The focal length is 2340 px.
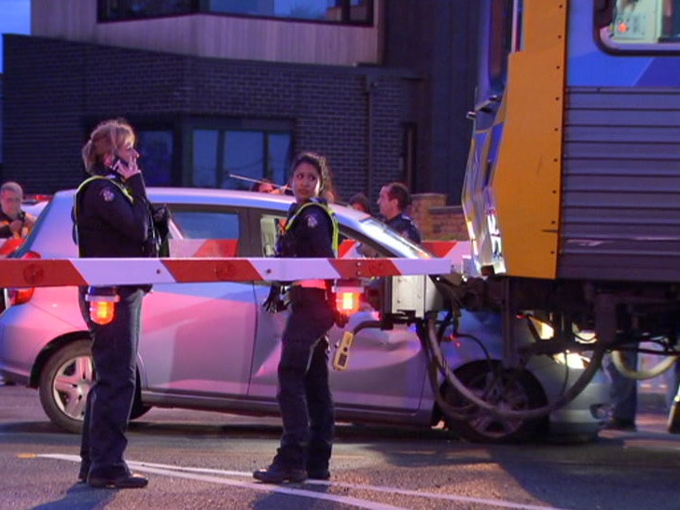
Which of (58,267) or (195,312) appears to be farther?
(195,312)

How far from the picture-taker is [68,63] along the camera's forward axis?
1327 inches

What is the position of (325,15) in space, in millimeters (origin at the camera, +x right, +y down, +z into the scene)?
(-217, -3487, 34072)

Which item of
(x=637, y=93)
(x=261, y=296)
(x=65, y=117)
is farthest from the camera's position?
(x=65, y=117)

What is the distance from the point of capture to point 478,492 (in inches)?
467

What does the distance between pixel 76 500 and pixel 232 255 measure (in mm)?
5227

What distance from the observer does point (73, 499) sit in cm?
1101

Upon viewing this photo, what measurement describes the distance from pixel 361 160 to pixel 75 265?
24.0 m

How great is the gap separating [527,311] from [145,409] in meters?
4.30

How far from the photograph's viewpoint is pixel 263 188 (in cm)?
2061

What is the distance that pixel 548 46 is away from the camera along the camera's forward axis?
12165mm

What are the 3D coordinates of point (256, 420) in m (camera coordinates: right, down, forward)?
(-0.66, 1.29, 18.30)

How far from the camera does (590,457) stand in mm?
14722

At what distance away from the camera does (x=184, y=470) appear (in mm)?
12742

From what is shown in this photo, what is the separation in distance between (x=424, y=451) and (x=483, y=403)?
4.98ft

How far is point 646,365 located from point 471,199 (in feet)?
11.0

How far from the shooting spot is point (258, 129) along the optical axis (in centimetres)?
3293

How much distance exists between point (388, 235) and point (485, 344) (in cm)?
156

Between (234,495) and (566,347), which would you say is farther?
(566,347)

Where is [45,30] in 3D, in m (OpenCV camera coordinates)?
(-4.40, -3.35, 34.91)

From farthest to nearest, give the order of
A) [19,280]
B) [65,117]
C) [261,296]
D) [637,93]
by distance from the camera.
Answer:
1. [65,117]
2. [261,296]
3. [637,93]
4. [19,280]

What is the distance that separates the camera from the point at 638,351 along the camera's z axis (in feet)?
45.0
